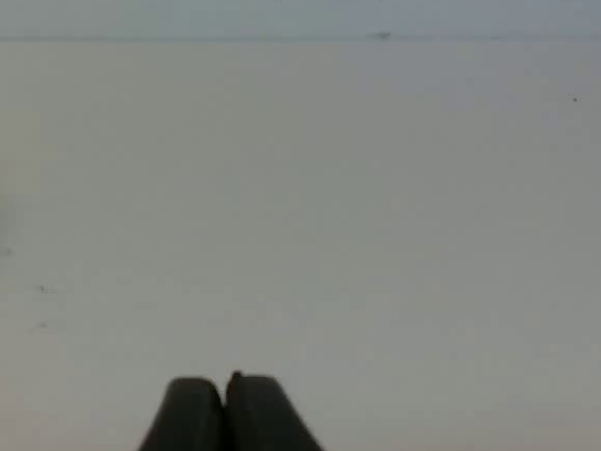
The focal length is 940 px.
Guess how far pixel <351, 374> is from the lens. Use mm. 342
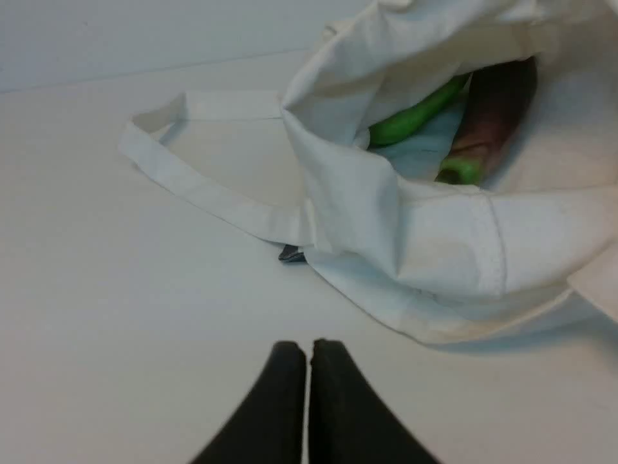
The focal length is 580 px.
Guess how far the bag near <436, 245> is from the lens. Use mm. 266
